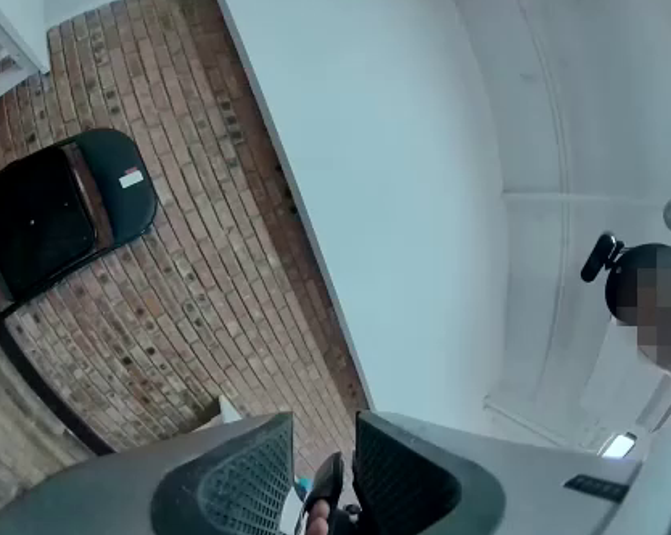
What is the distance between the camera and point (444, 174)?
approx. 1.28 meters

Report the depth value at point (452, 407).
approx. 1.80 meters

Can you estimate how far point (417, 294) is from point (256, 198)?
approx. 0.94 meters

depth from camera for point (316, 195)
approx. 0.92 meters

closer one? point (256, 198) / point (452, 147)
point (256, 198)

Range to point (329, 362)?
approx. 1.23 meters

How far back from the lens is point (417, 294)?
approx. 1.29 meters

